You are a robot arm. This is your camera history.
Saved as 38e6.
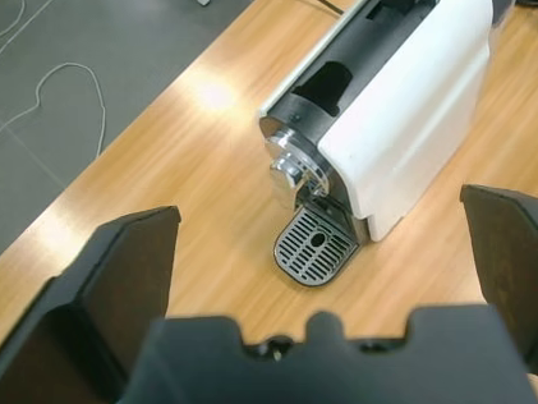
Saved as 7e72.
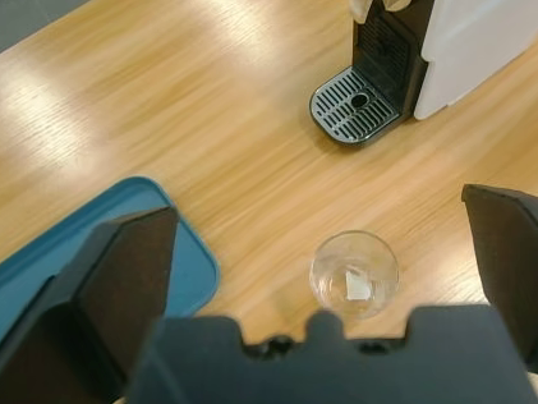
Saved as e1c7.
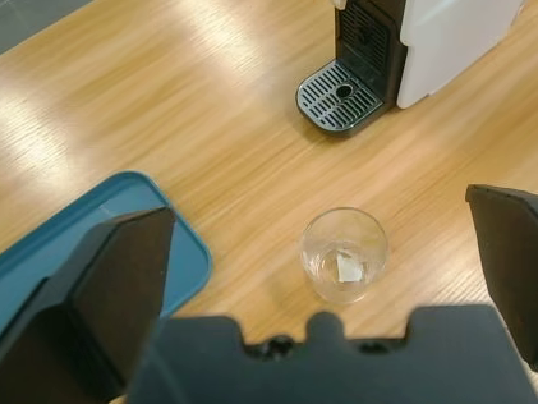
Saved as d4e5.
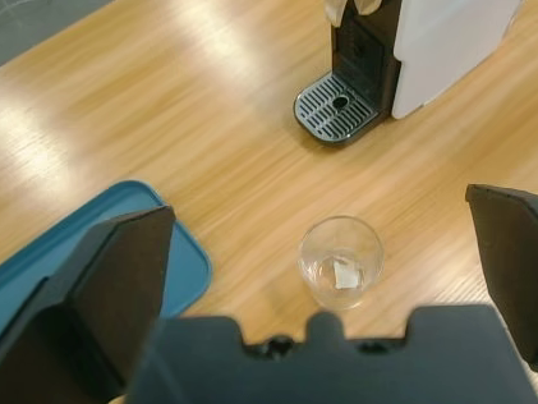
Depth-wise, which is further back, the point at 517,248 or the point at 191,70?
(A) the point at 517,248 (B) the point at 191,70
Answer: B
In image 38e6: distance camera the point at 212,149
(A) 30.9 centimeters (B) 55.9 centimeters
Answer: B
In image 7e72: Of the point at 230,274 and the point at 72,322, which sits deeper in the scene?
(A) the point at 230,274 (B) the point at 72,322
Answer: A
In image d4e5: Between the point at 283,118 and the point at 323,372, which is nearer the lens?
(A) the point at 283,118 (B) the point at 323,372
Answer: B
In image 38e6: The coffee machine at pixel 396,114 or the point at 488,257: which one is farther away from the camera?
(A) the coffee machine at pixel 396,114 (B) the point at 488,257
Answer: A
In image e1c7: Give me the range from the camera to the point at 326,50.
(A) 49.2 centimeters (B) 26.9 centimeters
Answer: A
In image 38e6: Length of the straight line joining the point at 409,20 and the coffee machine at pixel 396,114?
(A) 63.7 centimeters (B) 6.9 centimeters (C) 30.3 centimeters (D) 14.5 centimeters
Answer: B
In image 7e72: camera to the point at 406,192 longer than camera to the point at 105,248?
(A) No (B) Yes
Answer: B
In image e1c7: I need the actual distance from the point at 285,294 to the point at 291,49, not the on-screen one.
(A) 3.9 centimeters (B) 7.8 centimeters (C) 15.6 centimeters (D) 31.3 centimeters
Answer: D
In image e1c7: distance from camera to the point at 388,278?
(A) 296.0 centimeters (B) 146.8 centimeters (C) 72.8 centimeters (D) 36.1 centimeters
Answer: D
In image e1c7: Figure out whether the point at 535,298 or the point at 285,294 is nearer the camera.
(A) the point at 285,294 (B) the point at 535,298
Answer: B
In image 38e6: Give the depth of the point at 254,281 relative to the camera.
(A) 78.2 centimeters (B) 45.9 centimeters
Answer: B
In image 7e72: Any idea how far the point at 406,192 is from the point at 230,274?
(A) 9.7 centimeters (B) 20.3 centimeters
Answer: B
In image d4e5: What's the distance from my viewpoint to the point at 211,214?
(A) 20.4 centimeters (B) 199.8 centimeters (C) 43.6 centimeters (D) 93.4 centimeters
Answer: C
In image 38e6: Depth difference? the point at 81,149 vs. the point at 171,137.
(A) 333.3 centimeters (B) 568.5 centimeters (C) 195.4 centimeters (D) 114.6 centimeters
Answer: D
